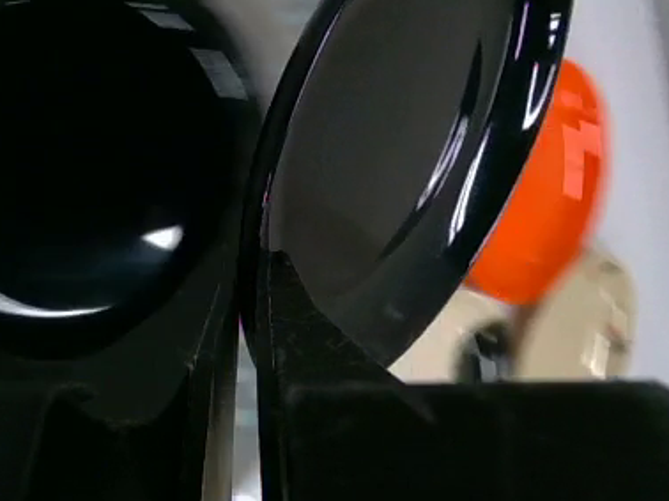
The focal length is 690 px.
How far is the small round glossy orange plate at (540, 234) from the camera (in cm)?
44.4
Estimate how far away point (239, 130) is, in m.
0.283
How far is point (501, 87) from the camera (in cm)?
19.8
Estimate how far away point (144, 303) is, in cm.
27.0
